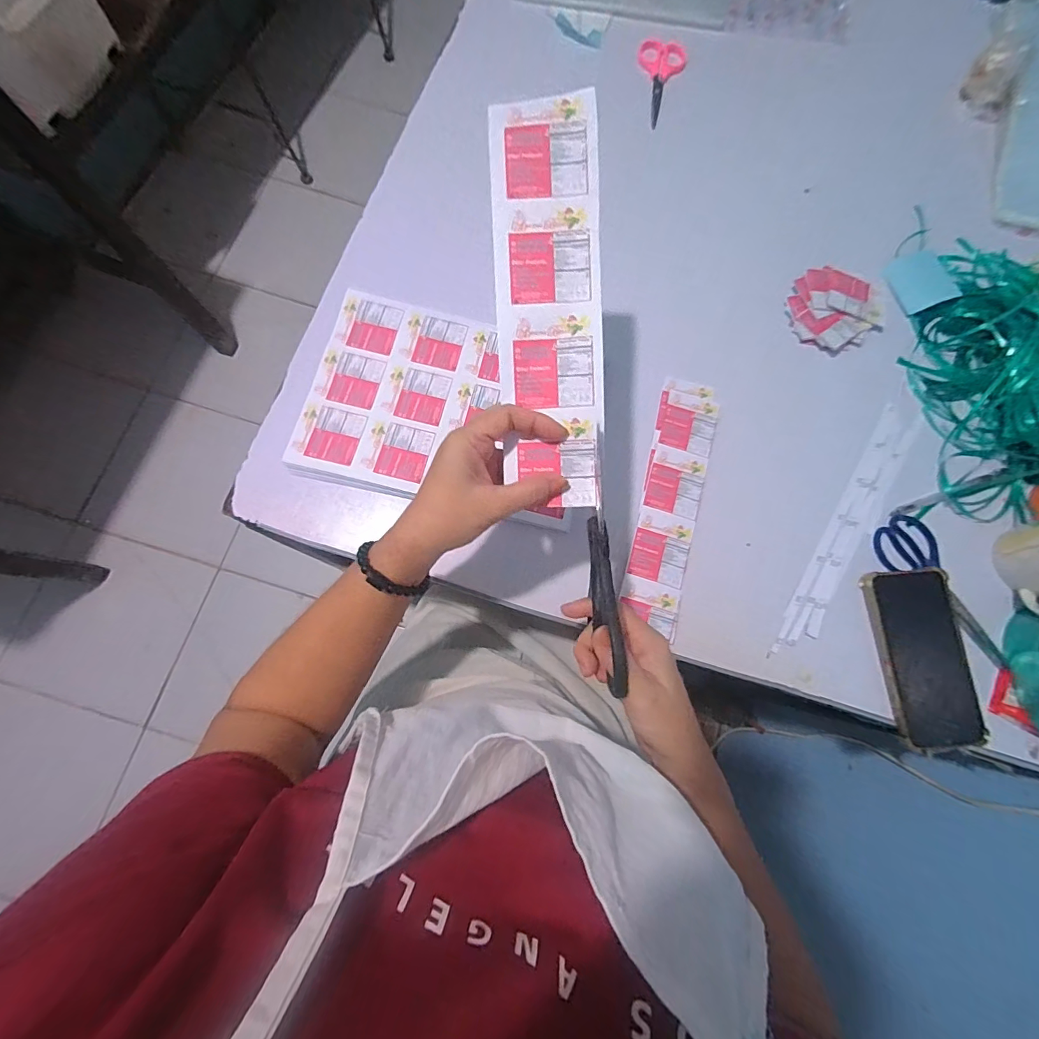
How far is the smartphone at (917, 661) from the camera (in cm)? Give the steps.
Opposite edges: (900, 571), (948, 750)
Physical span across the line of sight ~ 18.0 cm
Span in the image = sqrt((948 - 900)**2 + (750 - 571)**2) = 185 px
Focal length ~ 450 px
Depth = focal length * physical span / span in the image = 450 * 18.0 / 185 = 43.8 cm
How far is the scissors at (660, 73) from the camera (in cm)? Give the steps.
Opposite edges: (641, 43), (656, 127)
Physical span across the line of sight ~ 11.3 cm
Span in the image = sqrt((656 - 641)**2 + (127 - 43)**2) = 85 px
Depth = focal length * physical span / span in the image = 450 * 11.3 / 85 = 59.8 cm
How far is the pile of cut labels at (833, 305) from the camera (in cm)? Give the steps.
Opposite edges: (785, 311), (881, 311)
Physical span across the line of sight ~ 11.4 cm
Span in the image = 881 - 785 = 96 px
Depth = focal length * physical span / span in the image = 450 * 11.4 / 96 = 53.4 cm
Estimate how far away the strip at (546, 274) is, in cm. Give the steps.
Opposite edges: (546, 96), (554, 509)
Physical span across the line of sight ~ 29.9 cm
Span in the image = sqrt((554 - 546)**2 + (509 - 96)**2) = 413 px
Depth = focal length * physical span / span in the image = 450 * 29.9 / 413 = 32.6 cm
